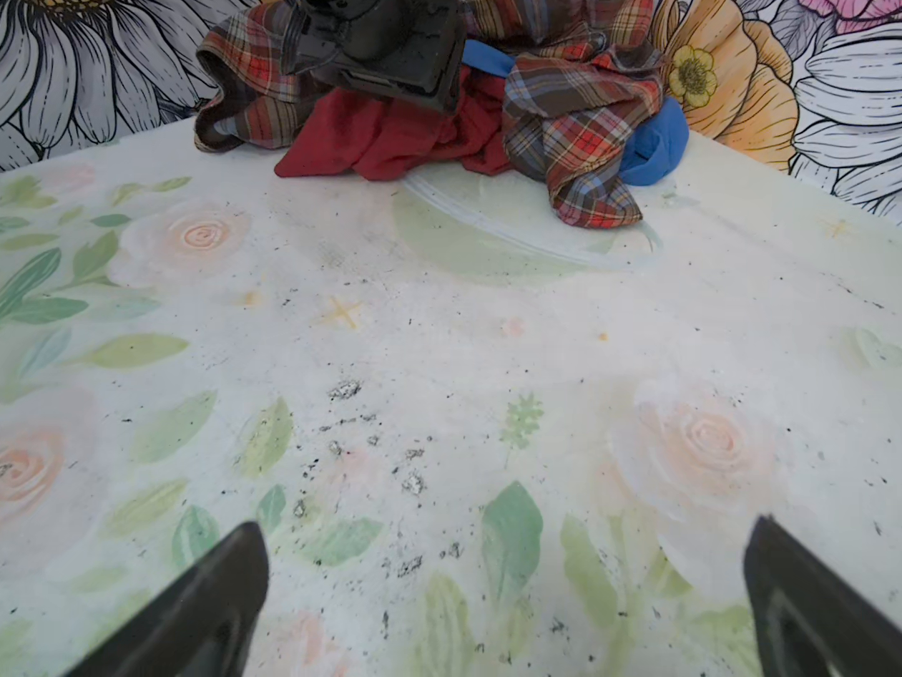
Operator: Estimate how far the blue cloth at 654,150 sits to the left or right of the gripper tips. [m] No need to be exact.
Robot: right 0.14 metres
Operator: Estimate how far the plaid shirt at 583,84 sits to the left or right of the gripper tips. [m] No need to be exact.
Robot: right 0.08 metres
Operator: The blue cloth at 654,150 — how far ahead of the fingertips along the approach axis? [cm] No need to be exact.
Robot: 38 centimetres
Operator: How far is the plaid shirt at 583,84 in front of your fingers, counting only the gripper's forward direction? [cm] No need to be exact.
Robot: 40 centimetres
